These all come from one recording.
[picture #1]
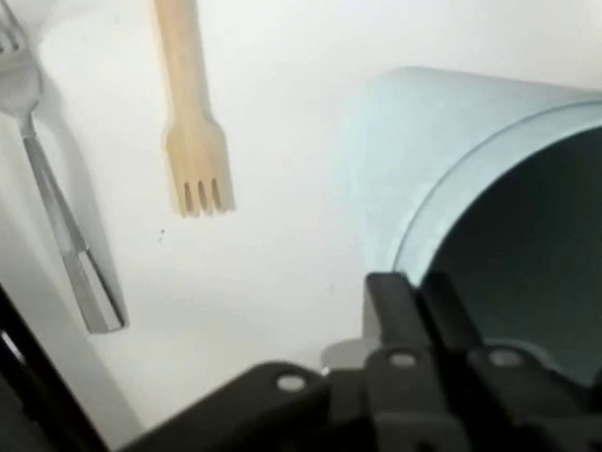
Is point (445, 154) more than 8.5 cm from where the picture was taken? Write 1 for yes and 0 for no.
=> 1
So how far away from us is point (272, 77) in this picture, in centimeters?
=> 38.4 cm
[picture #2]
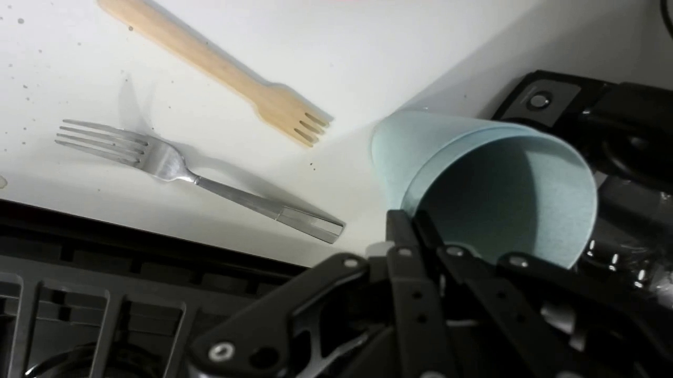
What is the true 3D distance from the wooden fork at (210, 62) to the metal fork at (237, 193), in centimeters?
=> 9.5 cm
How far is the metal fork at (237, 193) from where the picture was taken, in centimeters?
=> 29.3 cm
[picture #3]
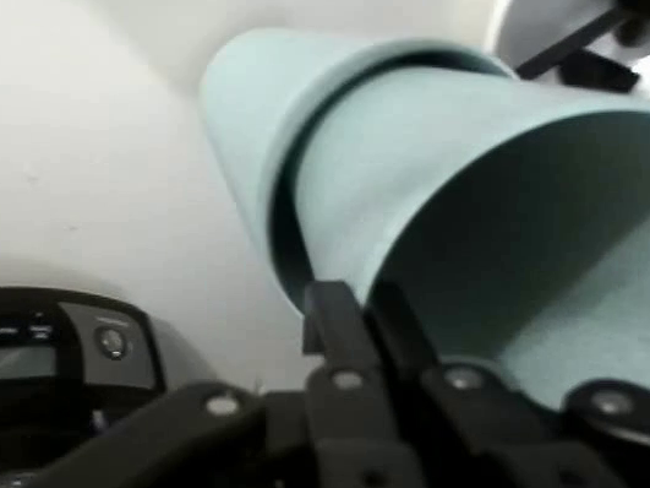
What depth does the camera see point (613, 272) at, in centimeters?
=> 22.2 cm
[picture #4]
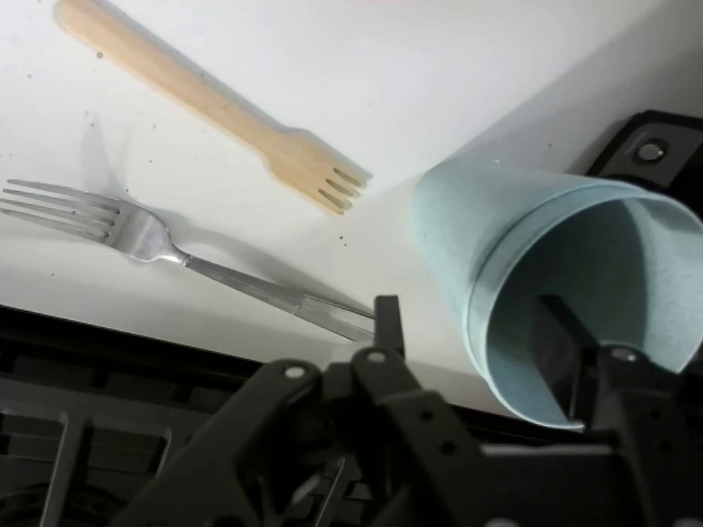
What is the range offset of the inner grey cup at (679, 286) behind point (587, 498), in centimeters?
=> 10.7 cm
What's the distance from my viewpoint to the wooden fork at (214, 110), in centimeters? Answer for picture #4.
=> 26.8 cm
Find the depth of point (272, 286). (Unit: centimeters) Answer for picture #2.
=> 32.7 cm
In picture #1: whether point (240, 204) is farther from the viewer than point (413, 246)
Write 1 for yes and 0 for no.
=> 1
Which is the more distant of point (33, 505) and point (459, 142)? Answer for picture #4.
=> Point (33, 505)
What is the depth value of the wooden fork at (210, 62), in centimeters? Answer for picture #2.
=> 25.5 cm
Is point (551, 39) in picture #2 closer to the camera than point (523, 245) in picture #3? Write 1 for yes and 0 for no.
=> 0
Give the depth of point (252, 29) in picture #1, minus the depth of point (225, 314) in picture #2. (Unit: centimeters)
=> 7.5 cm
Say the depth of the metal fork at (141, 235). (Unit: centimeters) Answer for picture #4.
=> 28.1 cm
